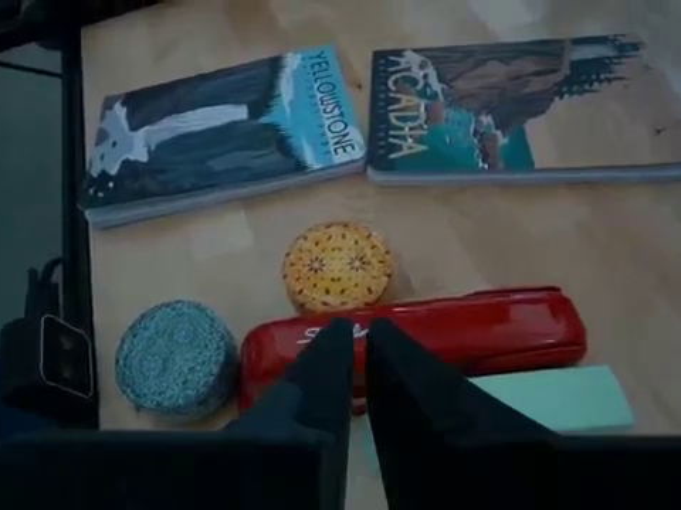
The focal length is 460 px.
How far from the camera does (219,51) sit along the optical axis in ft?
1.48

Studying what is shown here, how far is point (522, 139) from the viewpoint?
1.133ft

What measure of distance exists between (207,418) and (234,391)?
22 millimetres

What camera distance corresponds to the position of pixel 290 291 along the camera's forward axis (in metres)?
0.25

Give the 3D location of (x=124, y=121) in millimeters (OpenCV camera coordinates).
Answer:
(-190, -118, 392)

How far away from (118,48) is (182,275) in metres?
0.31

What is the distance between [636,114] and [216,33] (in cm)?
38.8

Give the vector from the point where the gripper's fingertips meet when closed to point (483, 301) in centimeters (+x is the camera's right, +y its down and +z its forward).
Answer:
(6.8, 0.4, 12.6)

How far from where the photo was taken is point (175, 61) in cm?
44.8

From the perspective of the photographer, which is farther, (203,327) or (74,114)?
(74,114)

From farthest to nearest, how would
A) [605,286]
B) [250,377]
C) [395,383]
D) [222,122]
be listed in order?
[222,122] → [605,286] → [250,377] → [395,383]

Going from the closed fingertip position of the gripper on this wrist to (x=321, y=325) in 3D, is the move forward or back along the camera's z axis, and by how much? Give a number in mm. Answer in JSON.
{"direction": "forward", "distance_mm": 116}

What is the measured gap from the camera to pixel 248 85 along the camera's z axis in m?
0.40

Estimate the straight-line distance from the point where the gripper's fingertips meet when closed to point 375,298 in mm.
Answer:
143

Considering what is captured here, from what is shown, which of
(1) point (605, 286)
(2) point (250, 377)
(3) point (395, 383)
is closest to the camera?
(3) point (395, 383)

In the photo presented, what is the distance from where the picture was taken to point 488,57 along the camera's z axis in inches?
15.88

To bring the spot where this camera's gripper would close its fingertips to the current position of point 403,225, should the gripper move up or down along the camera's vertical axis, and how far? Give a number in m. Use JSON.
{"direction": "up", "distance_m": 0.039}

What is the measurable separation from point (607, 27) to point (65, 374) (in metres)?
0.50

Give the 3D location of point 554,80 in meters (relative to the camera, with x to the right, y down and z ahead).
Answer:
(0.171, -0.141, 0.380)

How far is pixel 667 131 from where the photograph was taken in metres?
0.35

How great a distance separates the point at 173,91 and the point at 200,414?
298 mm

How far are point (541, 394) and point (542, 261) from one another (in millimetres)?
107

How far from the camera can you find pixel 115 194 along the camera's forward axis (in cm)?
33.7

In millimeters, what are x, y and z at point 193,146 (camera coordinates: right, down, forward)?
(-119, -88, 365)

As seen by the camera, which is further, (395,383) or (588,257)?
(588,257)

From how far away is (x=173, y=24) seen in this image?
0.48 m

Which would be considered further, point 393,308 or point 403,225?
point 403,225
